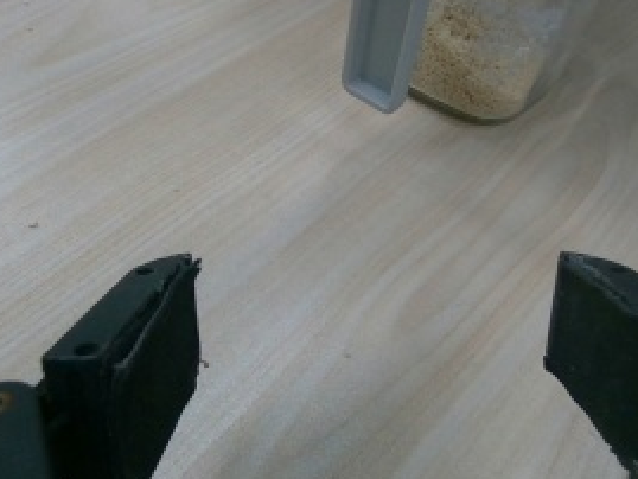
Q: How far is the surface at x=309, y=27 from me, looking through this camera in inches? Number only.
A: 9.1
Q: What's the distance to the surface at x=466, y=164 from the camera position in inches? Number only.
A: 7.3
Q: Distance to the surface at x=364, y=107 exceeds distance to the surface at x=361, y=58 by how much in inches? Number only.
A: 1.7
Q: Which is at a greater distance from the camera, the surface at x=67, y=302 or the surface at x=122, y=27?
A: surface at x=122, y=27
